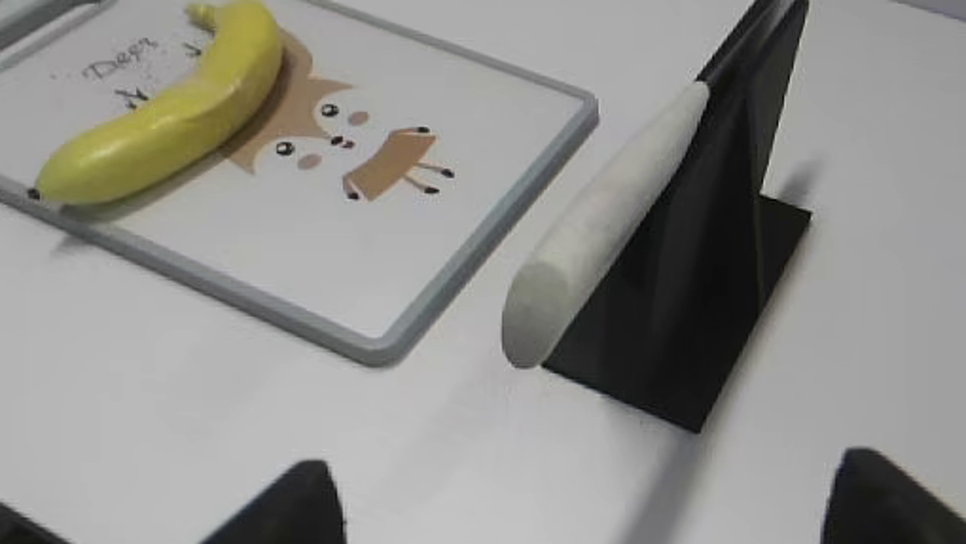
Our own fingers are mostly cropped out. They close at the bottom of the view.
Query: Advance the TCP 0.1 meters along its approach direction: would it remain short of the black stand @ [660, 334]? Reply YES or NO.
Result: YES
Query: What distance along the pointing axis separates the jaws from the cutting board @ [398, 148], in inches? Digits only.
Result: 15.3
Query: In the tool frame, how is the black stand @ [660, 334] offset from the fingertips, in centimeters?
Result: 3.3 right; 8.2 down; 24.3 forward
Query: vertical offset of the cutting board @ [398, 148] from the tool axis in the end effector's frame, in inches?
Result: 1.5 down
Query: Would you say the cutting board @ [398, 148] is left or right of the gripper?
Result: left
